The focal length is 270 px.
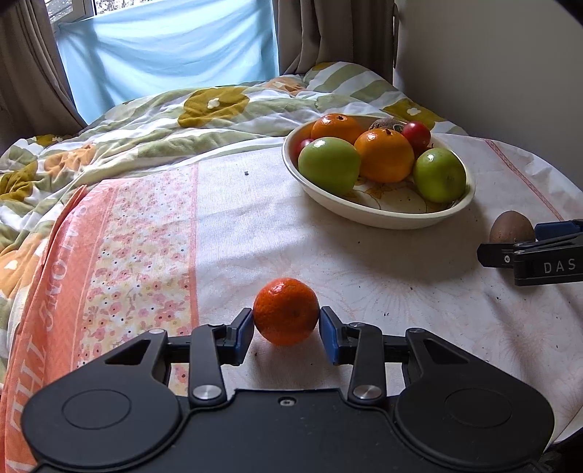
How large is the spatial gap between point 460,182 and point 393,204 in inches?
2.71

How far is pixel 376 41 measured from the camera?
3.342ft

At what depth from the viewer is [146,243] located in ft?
0.736

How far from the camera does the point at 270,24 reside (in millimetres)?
1011

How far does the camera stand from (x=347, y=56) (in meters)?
1.021

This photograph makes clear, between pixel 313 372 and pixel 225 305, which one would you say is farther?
pixel 225 305

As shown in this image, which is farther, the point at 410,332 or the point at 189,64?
the point at 189,64

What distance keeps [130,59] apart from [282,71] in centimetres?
81.0

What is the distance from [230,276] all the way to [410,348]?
0.143m

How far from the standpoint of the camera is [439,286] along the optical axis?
18.3 centimetres

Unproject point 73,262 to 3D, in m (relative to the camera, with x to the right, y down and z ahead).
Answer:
(-0.217, 0.010, 0.214)

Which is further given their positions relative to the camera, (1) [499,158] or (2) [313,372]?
(1) [499,158]

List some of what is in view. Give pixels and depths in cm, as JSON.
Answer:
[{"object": "small orange mandarin", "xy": [286, 316], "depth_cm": 13.5}]

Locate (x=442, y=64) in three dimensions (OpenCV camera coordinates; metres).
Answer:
(0.663, -0.800, 0.804)

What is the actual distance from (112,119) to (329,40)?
102.1 cm

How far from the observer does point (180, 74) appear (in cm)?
111.7

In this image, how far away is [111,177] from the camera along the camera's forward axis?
2.114 ft

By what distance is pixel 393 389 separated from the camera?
0.443 ft
